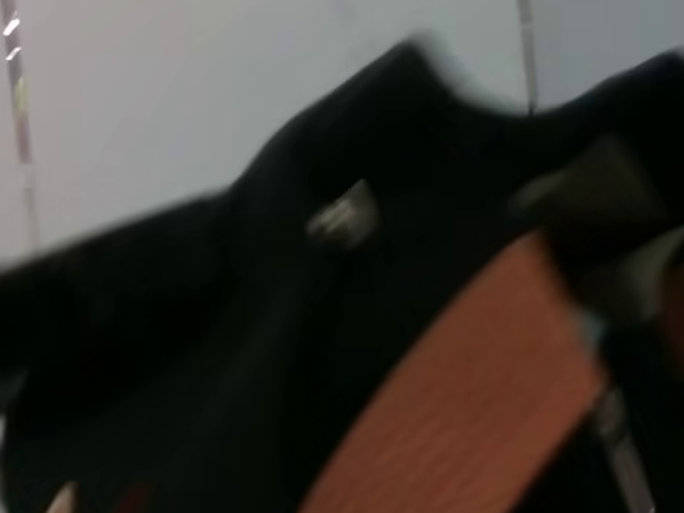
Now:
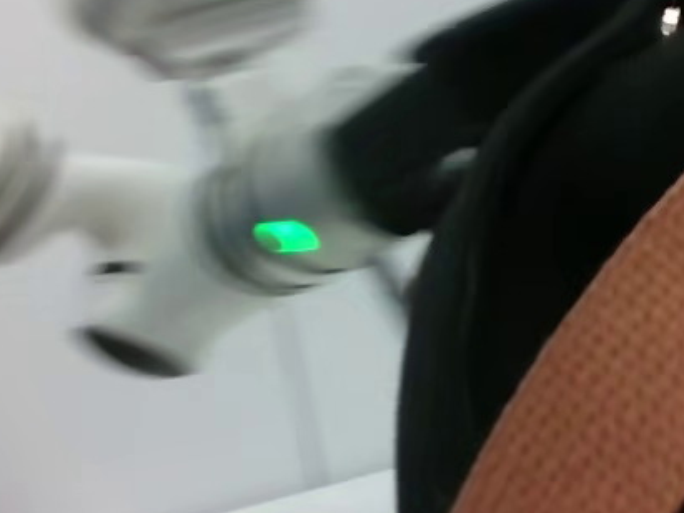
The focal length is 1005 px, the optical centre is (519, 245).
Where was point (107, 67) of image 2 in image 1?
out of view
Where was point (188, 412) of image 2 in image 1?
out of view
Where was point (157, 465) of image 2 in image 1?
out of view
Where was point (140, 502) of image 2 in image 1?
out of view
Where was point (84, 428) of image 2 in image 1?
out of view
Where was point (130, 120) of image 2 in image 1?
out of view
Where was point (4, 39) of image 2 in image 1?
out of view
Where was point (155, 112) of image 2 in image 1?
out of view
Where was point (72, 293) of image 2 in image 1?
out of view
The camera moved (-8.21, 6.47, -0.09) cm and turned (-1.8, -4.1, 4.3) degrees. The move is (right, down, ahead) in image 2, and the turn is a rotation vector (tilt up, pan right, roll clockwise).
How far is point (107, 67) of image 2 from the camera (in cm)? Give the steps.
Match in image 1: out of view, so can't triangulate
Depth by eye ≈ 69.5 cm
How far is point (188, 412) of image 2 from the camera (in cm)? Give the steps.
Match in image 1: out of view, so can't triangulate
Depth by eye ≈ 72.3 cm
